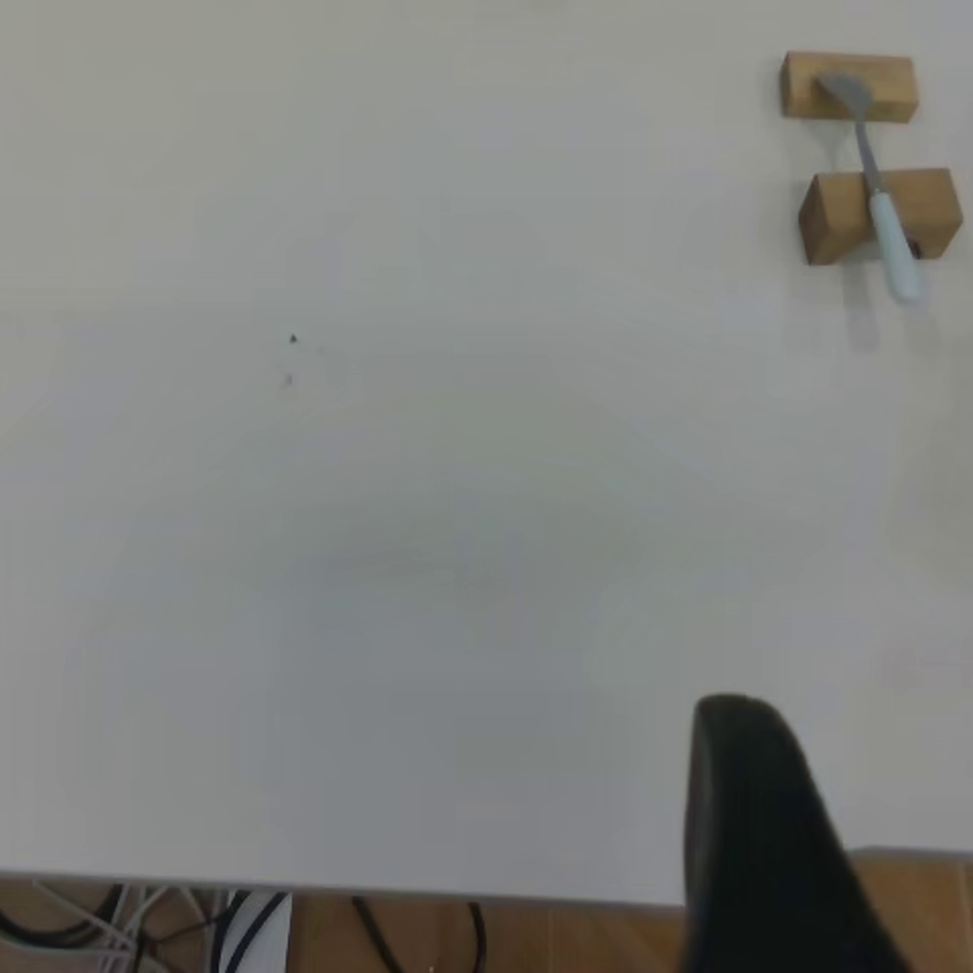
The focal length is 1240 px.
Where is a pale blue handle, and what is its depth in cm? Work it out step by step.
Position in the image: (903, 268)
Opposite edges: (883, 193), (910, 303)
Size in pixels = √((910 - 883)² + (303 - 193)²) = 113 px
Physical size ≈ 5.1 cm
Distance = focal length × physical size / size in pixels = 1240 × 5.1 / 113 = 56.0 cm
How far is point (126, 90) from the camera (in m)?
0.622
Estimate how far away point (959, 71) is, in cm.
63.2
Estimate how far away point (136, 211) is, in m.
0.590
